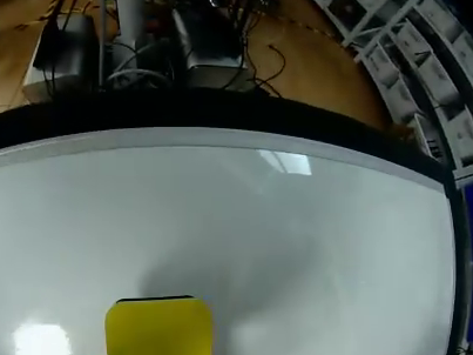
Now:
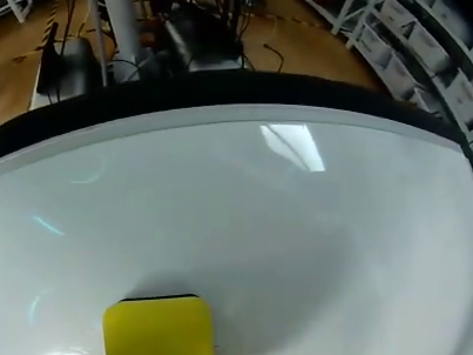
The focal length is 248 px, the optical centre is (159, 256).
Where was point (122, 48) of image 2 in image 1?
[124, 32]
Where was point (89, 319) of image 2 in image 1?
[72, 306]
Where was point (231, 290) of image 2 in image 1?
hidden
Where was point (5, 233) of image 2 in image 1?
[0, 223]
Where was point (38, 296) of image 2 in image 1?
[28, 283]
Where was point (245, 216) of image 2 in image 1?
[212, 233]
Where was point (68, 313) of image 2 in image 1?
[54, 299]
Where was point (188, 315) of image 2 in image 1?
moved
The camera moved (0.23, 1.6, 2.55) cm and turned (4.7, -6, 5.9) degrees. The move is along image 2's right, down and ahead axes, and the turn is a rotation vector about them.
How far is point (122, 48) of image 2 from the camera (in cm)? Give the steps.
Match in image 1: (124, 32)
Lens distortion: too large to triangulate
Estimated depth ≈ 64.8 cm
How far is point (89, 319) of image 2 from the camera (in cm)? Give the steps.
Match in image 1: (72, 306)
Lens distortion: too large to triangulate
Estimated depth ≈ 13.6 cm
